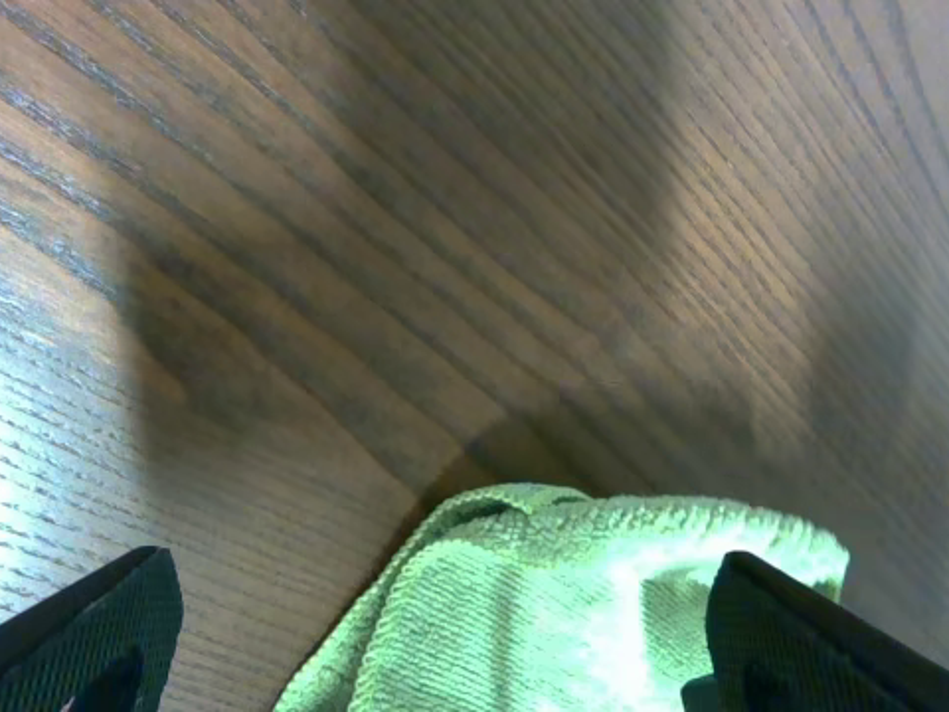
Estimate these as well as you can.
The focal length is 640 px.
What left-right shift would put the TCP in line with the lime-green cloth at column 532, row 610? Report lengths in centimeters. Use signs: + is left.
=> -2.7
i need the depth for the lime-green cloth at column 532, row 610
Report lengths in centimeters.
=> 17.4
how much up/down does the arm need to go, in the tool frame, to face the lime-green cloth at column 532, row 610 straight on
Report lengths in centimeters. Use signs: + is down.
=> 6.6
